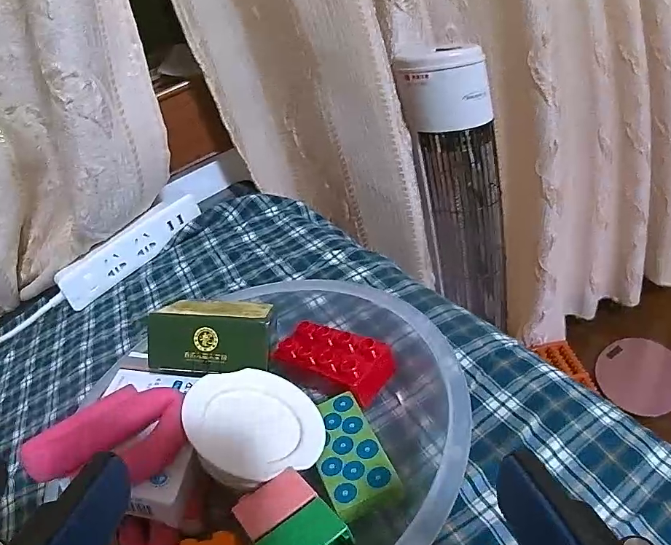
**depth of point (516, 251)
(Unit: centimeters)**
From the lens, point (516, 251) is about 85.0 cm away.

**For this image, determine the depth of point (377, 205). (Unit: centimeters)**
From where the picture was taken, point (377, 205) is about 55.1 cm away.

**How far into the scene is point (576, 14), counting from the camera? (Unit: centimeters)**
Relative to the camera, point (576, 14) sits at a depth of 66.5 cm.

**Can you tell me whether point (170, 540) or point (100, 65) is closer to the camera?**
Looking at point (170, 540) and point (100, 65), the camera sits closer to point (170, 540).

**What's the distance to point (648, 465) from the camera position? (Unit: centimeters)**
Looking through the camera, point (648, 465) is about 14.6 cm away.

